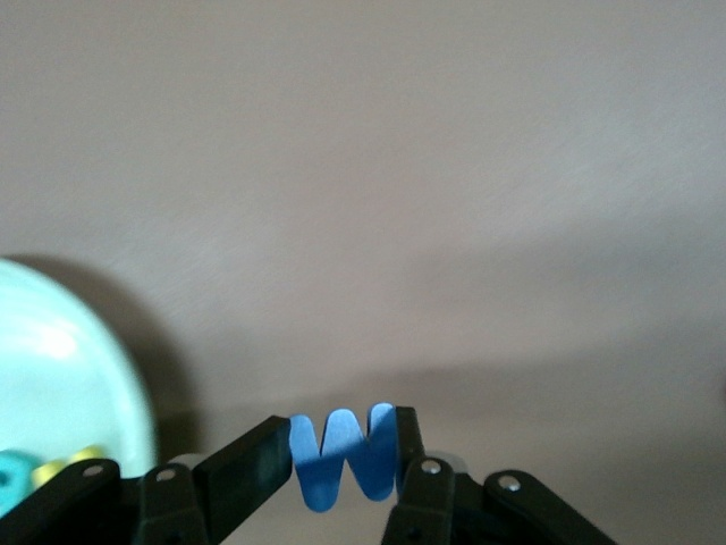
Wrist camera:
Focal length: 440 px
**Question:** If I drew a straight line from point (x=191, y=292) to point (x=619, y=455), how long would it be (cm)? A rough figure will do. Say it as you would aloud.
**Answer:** twenty-three centimetres

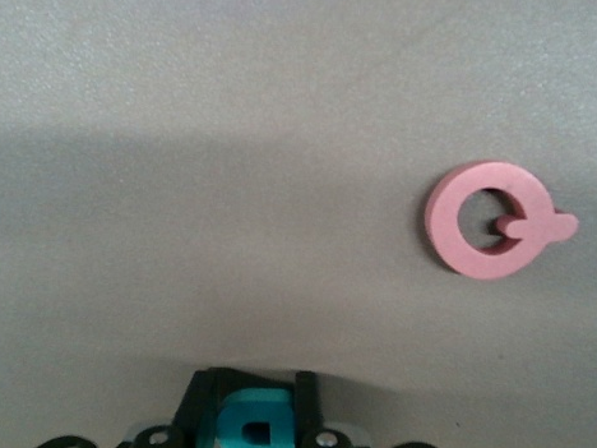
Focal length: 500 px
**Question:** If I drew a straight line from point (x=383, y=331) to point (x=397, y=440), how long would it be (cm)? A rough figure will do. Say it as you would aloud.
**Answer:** four centimetres

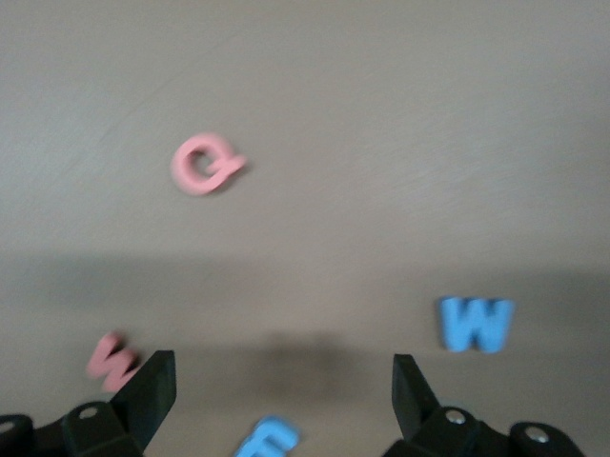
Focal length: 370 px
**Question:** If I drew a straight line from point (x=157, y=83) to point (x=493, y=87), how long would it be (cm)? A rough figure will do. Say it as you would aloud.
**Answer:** twenty centimetres

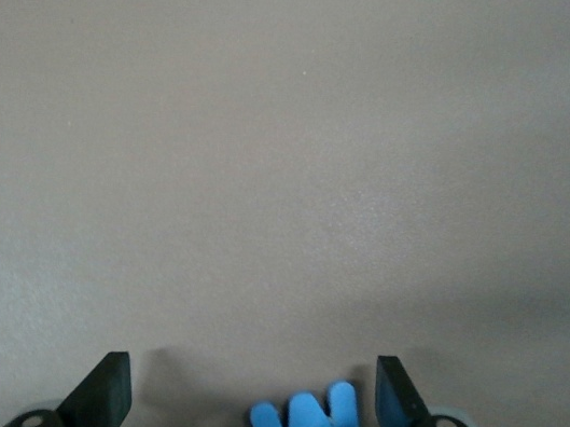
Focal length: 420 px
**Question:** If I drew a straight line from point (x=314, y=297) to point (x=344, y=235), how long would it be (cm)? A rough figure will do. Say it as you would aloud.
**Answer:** three centimetres

